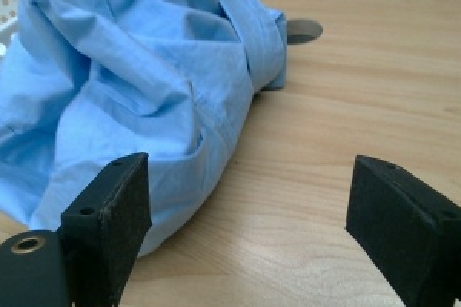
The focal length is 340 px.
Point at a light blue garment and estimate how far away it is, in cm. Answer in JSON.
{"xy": [146, 51], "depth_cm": 14.3}
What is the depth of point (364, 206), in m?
0.09
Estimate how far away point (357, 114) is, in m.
0.24
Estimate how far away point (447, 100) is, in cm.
23.2
